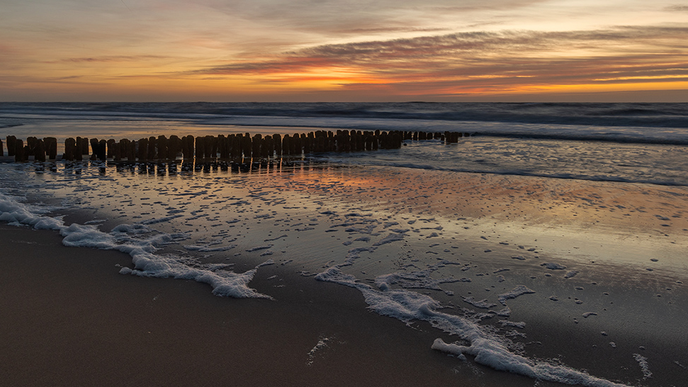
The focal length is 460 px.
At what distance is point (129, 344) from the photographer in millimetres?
3190

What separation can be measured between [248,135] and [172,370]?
40.9ft

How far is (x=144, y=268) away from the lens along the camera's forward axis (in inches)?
183

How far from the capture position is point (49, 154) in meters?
12.7

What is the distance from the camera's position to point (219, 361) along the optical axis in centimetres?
305

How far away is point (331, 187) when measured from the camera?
9582mm

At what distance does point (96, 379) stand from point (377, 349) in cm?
185

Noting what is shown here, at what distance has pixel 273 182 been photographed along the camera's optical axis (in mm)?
9834

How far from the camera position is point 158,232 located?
5.90 metres

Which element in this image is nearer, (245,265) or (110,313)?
(110,313)

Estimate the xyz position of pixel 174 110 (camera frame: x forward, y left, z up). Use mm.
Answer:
(67966, 25650, 12653)

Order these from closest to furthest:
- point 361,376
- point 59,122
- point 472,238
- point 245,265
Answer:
point 361,376, point 245,265, point 472,238, point 59,122

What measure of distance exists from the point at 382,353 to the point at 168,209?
198 inches

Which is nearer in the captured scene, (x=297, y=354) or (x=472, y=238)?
(x=297, y=354)

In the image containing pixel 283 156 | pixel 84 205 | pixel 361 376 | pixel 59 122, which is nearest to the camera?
pixel 361 376

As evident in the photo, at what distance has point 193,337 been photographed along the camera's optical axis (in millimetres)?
3345

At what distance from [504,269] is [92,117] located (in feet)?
145

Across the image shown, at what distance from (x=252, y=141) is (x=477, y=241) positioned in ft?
34.0

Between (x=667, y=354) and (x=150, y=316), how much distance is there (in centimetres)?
391

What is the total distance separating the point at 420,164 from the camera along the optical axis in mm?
13851

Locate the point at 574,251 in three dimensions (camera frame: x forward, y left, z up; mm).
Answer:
(5638, -2798, -704)

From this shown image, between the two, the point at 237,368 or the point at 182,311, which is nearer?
the point at 237,368

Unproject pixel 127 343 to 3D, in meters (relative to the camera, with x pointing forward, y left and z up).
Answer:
(3.20, 1.54, -1.07)
